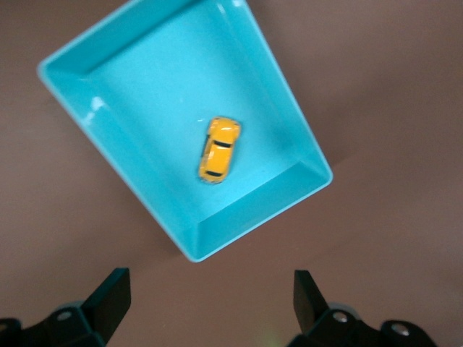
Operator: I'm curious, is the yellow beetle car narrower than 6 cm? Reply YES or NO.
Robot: YES
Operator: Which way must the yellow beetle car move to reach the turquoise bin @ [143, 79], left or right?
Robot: left
